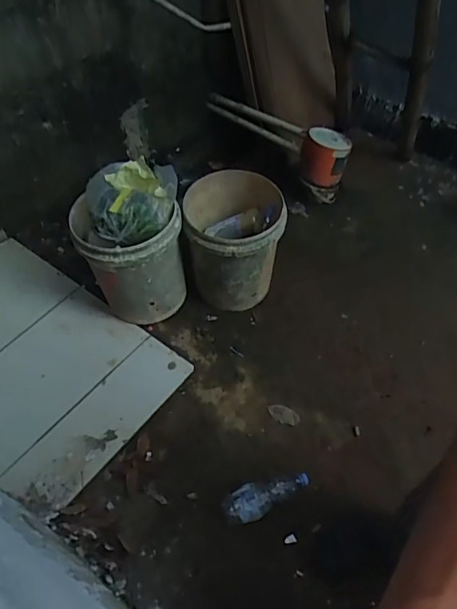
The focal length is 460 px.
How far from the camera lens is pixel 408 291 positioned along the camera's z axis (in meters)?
1.810

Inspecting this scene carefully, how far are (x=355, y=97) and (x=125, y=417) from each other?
2132 millimetres

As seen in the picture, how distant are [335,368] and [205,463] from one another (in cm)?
51.9

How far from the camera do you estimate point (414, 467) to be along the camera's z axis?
130.5 cm

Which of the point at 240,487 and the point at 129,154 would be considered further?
the point at 129,154

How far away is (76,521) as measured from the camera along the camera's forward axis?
1219 mm

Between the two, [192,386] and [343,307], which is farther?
[343,307]

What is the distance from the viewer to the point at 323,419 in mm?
1419

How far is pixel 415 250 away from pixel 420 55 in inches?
29.17

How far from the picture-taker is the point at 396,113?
97.94 inches

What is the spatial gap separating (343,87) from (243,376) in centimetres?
162.1

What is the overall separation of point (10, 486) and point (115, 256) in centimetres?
68.5

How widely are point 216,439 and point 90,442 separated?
0.365 meters

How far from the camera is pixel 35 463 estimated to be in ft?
4.299

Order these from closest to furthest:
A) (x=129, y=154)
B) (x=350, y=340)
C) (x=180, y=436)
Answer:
(x=180, y=436)
(x=350, y=340)
(x=129, y=154)

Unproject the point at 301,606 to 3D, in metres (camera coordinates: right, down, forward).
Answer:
(0.178, 0.733, 1.133)

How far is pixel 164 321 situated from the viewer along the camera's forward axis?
5.305ft

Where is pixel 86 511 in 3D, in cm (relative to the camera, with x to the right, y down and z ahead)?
(-37.6, 55.0, 123.7)

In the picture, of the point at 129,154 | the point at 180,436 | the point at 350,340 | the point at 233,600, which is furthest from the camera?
the point at 129,154

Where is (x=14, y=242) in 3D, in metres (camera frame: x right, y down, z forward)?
(-0.856, -0.248, 1.860)

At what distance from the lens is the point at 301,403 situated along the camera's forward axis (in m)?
1.447

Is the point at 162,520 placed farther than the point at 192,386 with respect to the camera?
No

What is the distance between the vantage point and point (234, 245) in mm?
1348
